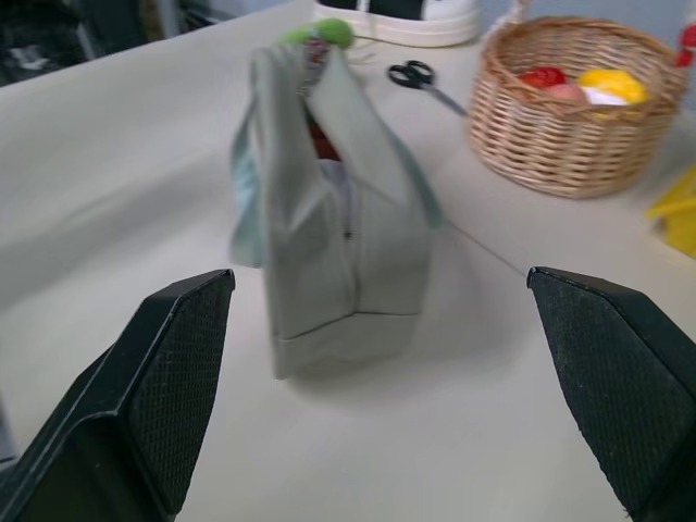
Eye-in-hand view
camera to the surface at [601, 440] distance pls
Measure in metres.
0.07 m
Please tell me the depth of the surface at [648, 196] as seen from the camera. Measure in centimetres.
45 cm
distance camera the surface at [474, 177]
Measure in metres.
0.47 m
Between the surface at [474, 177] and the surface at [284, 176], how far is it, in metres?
0.30 m
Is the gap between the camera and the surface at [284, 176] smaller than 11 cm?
no
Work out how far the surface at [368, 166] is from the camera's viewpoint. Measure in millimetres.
251 mm
